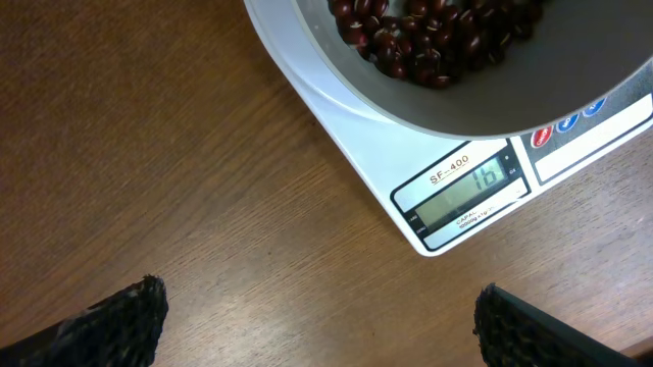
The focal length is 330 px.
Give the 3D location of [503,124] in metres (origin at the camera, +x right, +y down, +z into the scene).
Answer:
(0.055, -0.019, 0.103)

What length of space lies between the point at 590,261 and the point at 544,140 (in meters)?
0.12

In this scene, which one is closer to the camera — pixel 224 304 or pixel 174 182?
pixel 174 182

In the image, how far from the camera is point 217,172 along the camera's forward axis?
0.619ft

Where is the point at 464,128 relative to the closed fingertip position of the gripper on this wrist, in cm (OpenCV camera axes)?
(4.3, -5.1, 0.7)

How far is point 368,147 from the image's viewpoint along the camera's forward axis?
0.539 feet

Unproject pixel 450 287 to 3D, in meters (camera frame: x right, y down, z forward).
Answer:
(0.088, 0.074, 0.235)

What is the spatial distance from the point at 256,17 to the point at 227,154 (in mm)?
78

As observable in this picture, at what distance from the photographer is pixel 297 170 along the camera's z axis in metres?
0.19

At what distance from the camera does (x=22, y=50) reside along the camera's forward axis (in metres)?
0.16

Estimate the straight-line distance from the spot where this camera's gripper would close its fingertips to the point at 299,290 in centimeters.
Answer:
13.8

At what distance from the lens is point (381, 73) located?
12.7 centimetres

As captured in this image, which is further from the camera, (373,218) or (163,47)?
(373,218)

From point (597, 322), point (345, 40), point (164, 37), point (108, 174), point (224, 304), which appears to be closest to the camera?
point (345, 40)

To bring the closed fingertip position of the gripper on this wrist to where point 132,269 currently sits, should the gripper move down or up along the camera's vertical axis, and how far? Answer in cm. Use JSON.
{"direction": "down", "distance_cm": 2.1}

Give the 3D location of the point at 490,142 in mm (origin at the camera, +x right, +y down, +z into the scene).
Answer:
(84, -22, 171)

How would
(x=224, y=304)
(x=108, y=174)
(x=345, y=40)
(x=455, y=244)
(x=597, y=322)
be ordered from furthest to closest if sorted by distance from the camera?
(x=597, y=322) > (x=224, y=304) > (x=455, y=244) > (x=108, y=174) > (x=345, y=40)

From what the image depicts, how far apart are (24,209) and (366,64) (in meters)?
0.21

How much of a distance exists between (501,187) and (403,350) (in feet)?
0.50

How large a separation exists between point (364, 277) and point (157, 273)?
0.14m

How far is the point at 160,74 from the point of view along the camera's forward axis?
6.55 inches

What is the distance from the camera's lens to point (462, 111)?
0.371ft

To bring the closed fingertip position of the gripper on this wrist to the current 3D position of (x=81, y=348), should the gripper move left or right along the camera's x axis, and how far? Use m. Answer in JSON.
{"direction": "left", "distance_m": 0.046}

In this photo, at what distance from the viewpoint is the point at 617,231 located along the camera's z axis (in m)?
0.23

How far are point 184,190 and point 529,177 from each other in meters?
0.20

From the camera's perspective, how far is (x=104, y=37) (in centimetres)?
15.8
